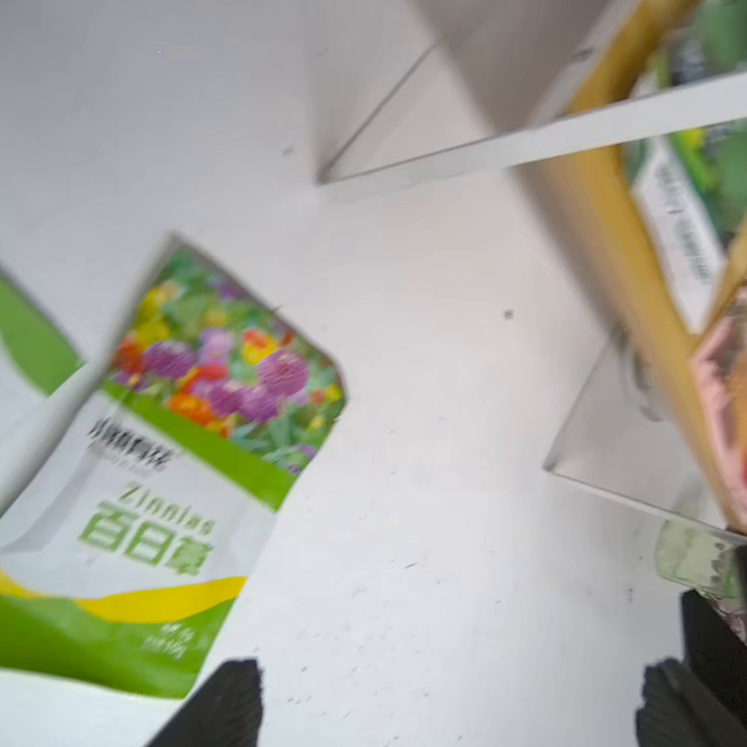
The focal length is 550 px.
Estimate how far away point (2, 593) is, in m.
0.23
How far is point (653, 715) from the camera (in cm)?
9.2
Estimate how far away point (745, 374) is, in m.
0.31
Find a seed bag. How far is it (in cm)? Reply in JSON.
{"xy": [97, 586], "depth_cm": 24.7}
